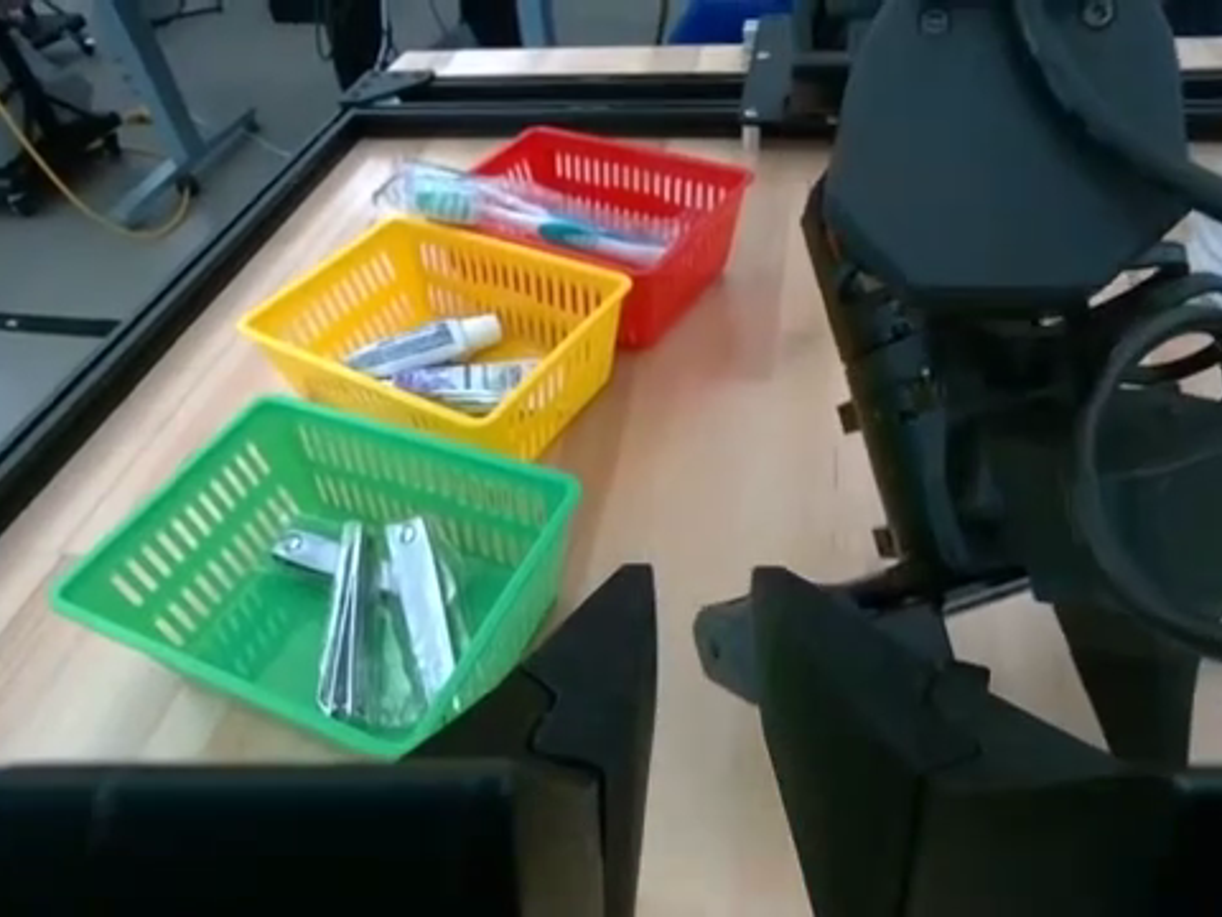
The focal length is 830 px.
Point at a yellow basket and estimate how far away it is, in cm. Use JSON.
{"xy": [423, 271], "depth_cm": 44.5}
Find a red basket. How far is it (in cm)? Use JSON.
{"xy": [642, 187], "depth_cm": 48.1}
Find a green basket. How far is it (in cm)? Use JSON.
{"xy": [184, 589], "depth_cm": 31.5}
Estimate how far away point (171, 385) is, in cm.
44.6
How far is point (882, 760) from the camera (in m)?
0.06
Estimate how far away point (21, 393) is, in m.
1.87
